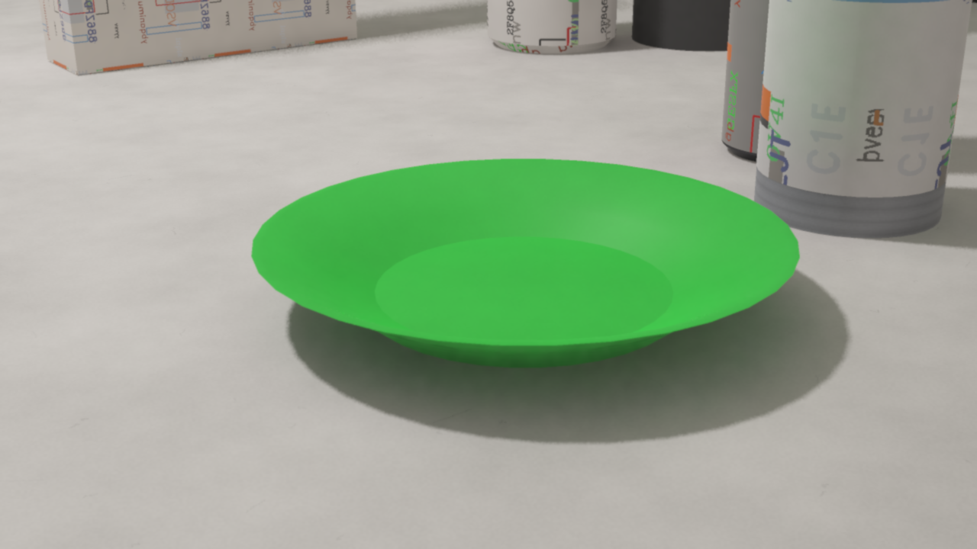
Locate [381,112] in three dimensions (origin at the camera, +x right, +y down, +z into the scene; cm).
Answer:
(-5.3, -8.1, 58.9)

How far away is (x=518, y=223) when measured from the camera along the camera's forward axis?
40.9cm

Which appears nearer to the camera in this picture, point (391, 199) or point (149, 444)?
point (149, 444)

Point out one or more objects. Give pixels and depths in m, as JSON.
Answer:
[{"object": "plate", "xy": [525, 257], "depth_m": 0.386}]

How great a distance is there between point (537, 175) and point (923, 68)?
13.5cm

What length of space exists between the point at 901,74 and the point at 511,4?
363 mm

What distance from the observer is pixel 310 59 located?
716 mm

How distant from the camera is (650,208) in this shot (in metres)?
0.402

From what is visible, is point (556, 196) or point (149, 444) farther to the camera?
point (556, 196)

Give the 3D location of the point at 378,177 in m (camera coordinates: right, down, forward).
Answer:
(-0.038, -0.034, 0.412)

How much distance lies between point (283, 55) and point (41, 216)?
1.021 feet

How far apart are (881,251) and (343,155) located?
0.231m

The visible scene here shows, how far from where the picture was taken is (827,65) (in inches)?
15.63

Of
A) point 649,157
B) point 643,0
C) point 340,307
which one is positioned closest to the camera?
point 340,307

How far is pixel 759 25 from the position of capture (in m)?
0.479

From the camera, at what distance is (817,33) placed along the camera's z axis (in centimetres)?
39.6

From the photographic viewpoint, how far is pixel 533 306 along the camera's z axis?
1.141ft

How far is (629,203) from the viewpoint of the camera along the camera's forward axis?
0.407 m
